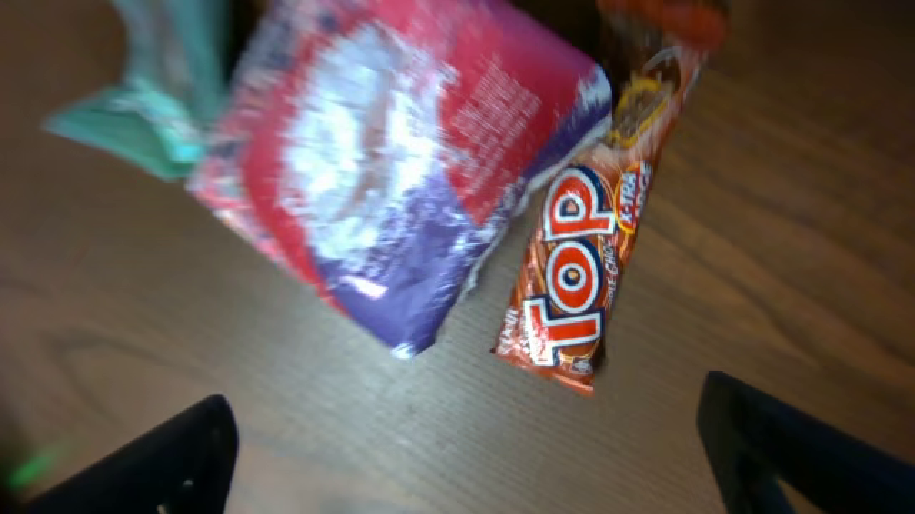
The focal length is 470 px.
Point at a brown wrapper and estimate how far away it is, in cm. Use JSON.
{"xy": [659, 43], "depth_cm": 17.8}
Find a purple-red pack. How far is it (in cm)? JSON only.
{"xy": [418, 104], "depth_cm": 15.4}
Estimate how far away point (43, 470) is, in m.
0.33
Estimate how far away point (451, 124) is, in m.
0.15
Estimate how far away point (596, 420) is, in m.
0.24
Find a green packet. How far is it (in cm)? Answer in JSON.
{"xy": [147, 120], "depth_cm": 20.4}
